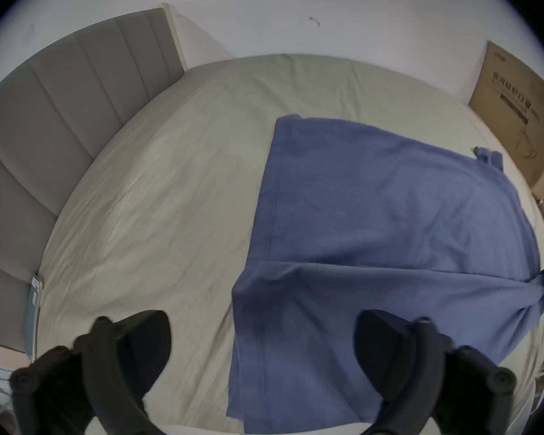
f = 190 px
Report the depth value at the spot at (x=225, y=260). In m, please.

About 0.162 metres from the camera.

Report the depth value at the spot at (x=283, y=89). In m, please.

About 0.348 metres from the camera.

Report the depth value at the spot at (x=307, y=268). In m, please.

About 0.151 metres from the camera.

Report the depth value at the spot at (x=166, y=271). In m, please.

About 0.157 metres from the camera.

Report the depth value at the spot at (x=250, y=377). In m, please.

About 0.107 metres from the camera.

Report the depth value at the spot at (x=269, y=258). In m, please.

About 0.161 metres from the camera.

